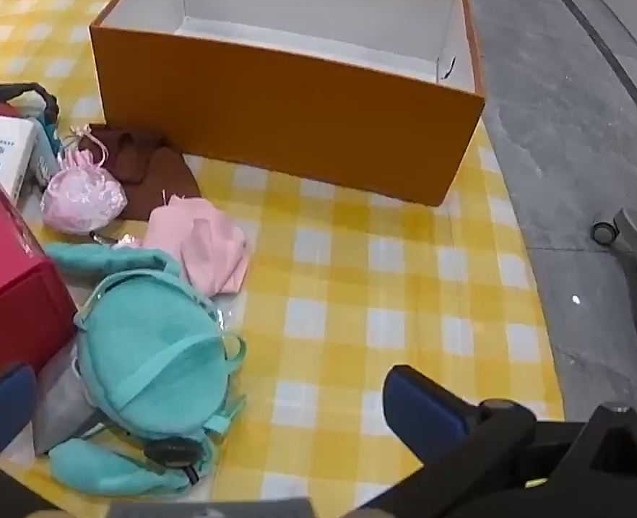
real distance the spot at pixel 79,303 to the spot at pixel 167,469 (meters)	0.139
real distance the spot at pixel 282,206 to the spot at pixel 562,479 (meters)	0.361
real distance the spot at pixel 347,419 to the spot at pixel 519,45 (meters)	1.335
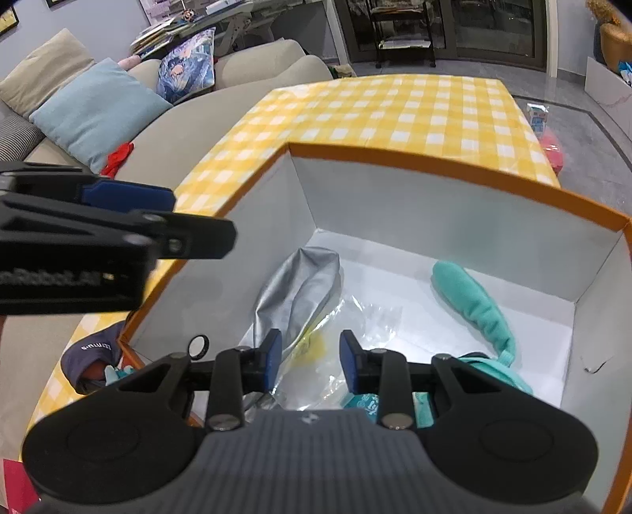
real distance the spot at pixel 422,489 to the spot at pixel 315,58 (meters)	1.288
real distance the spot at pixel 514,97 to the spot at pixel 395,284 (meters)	1.683
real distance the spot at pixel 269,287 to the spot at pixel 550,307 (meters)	0.254
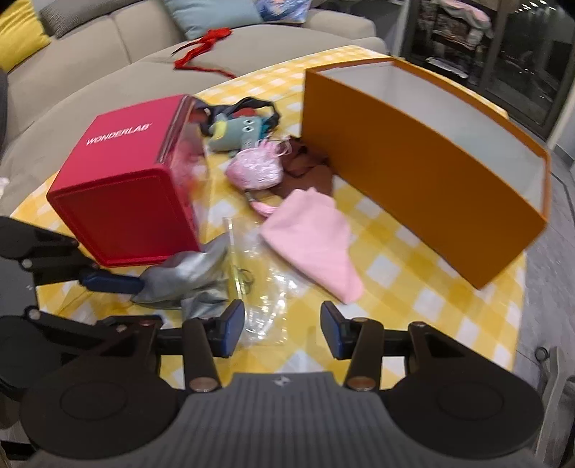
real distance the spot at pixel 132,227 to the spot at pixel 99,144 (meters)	0.076
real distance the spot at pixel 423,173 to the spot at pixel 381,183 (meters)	0.055
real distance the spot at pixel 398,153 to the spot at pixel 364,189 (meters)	0.070
